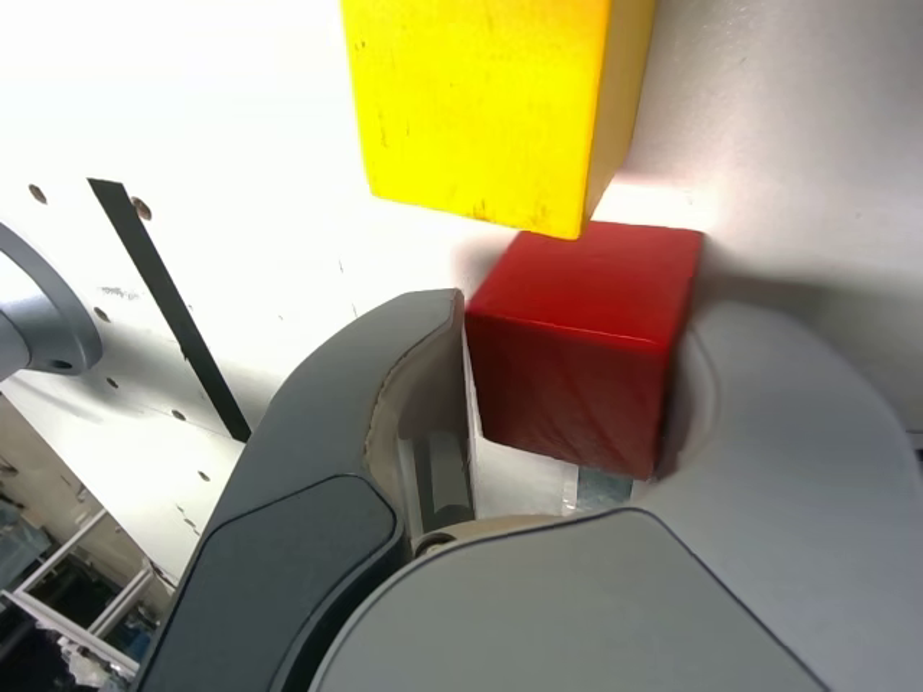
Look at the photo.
What gripper opening do I need for the red cube at (589, 346)?
Options: 4 centimeters | 2 centimeters
4 centimeters

How far back from the lens is the yellow cube at (491, 108)?
Options: 14 centimeters | 5 centimeters | 8 centimeters | 3 centimeters
8 centimeters

In this picture, how far from the camera is the red cube at (589, 346)?
Options: 2 centimeters | 10 centimeters | 3 centimeters | 6 centimeters
10 centimeters

How far off is the red cube at (589, 346) from the yellow cube at (491, 108)?
Options: 3 centimeters | 4 centimeters
4 centimeters

